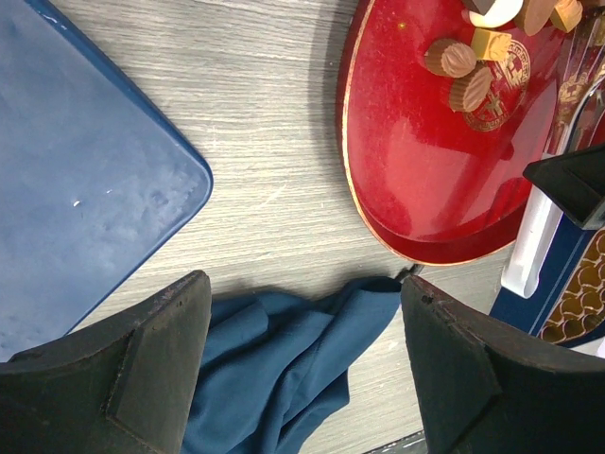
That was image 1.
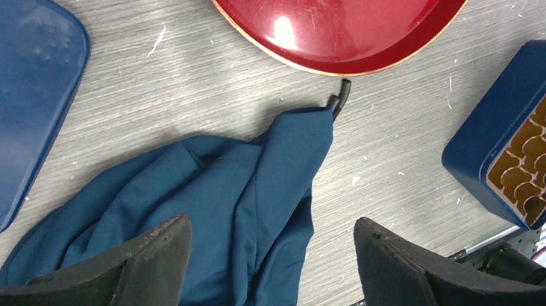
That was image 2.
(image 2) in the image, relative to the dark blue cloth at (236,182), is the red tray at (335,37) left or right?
Right.

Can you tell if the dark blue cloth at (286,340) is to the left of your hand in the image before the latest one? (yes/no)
Yes.

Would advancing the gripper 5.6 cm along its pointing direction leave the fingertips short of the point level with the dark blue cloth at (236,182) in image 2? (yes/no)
Yes.

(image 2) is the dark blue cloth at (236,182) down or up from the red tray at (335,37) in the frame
Down.

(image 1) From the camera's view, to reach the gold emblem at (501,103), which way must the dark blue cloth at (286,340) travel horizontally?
Right.

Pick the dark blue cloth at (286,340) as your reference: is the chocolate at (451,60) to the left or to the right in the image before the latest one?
Right.

